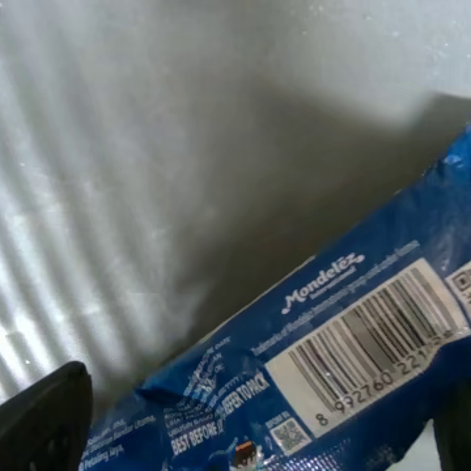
From the end effector fingertips to the black barcode located at (370,348) it is 1.1in.
I can touch the blue packet located at (455,293) with my fingertips by moving 1.5in to the right, 1.1in up and 0.2in back.
